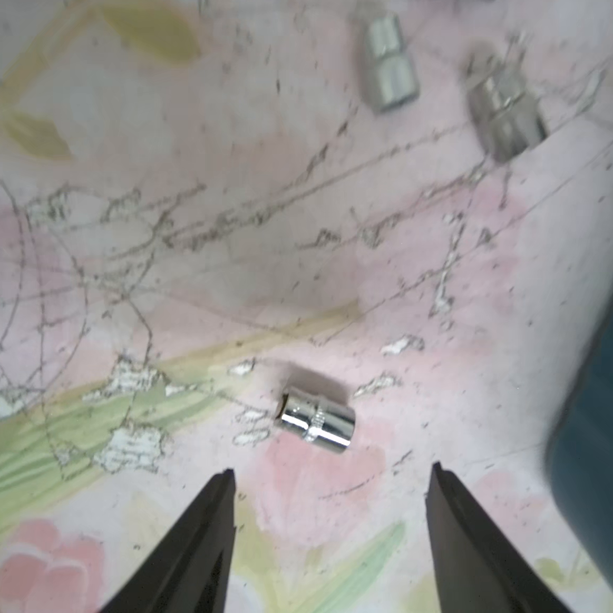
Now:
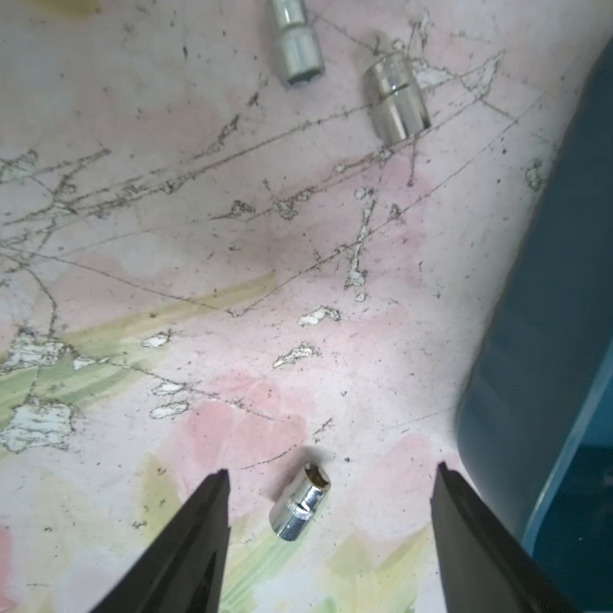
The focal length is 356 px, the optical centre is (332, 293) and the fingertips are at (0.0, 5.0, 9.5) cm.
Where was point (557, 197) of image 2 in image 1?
out of view
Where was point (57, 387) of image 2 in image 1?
[149, 412]
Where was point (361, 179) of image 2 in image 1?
[450, 203]
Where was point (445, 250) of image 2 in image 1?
[539, 274]
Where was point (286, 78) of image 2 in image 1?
[379, 106]
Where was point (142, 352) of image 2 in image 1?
[227, 380]
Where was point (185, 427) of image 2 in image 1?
[266, 454]
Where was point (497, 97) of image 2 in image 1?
[602, 109]
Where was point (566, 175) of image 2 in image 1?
out of view
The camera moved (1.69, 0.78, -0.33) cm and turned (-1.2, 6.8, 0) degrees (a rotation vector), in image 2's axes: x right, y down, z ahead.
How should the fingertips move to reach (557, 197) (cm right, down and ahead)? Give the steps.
Same point in image 1: out of view, so can't triangulate
Depth by eye ≈ 14.6 cm
Right of the camera ≈ 9.2 cm
Down from the camera ≈ -3.7 cm
Offset = (right, down, depth) - fingertips = (9.2, -3.7, 14.6) - (0.0, 5.0, 9.5) = (9.2, -8.7, 5.1) cm
If I closed now, would that point be between the fingertips? no
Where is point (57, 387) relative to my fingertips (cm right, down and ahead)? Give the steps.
Same point in image 1: (149, 412)
Lens distortion: small
Without the rotation = (149, 412) rotated by (1.2, -6.8, 0) degrees = (93, 412)
Parallax in x = 93 - 57 = 36 px
Pixels from centre = 93 - 332 = -239 px
Depth = (focal length × move right - pixels from centre × move ahead) / parallax = (356 × 1.69 - (-239) × (-0.33)) / 36 = (601.64 - 78.87) / 36 = 522.77 / 36 = 14.5 cm
Right of the camera ≈ -11.2 cm
Down from the camera ≈ 3.6 cm
Offset = (right, down, depth) - fingertips = (-11.2, 3.6, 14.5) - (0.0, 5.0, 9.5) = (-11.2, -1.4, 5.0) cm
If I closed now, would that point be between the fingertips? no
